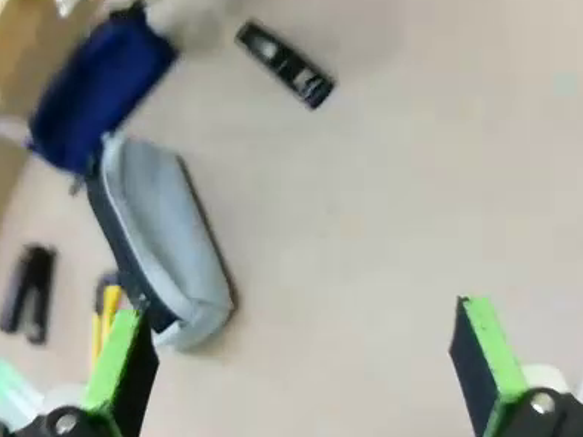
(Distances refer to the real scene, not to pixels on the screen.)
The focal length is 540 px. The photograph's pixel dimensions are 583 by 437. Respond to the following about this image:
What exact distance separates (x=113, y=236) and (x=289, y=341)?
0.17 m

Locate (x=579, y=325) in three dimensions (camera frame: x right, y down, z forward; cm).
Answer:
(18.8, 7.2, 31.3)

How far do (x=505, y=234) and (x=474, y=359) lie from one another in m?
0.25

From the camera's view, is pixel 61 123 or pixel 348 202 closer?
pixel 348 202

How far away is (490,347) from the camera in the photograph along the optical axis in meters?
0.12

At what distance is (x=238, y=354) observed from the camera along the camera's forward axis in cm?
43.6

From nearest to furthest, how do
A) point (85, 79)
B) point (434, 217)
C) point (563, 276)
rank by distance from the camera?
point (563, 276) < point (434, 217) < point (85, 79)

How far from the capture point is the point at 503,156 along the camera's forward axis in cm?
37.3

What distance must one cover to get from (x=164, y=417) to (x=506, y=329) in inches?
11.80

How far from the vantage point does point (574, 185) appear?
34.0 centimetres

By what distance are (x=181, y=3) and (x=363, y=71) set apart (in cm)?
30.5

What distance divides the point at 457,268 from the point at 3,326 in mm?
481

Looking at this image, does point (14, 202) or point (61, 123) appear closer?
point (61, 123)

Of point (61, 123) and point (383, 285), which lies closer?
point (383, 285)

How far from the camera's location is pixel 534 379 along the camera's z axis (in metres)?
0.11

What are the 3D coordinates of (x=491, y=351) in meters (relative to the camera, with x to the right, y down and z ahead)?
(0.047, 0.031, 0.117)

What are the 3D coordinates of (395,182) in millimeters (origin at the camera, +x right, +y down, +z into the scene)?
(81, -27, 412)

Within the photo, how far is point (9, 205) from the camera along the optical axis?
2.283 feet

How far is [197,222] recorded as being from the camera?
48.1 cm

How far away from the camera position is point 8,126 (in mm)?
783

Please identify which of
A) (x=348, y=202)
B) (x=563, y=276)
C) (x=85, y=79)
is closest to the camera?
(x=563, y=276)

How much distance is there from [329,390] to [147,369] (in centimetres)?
27.2

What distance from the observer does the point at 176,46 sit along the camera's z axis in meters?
0.61
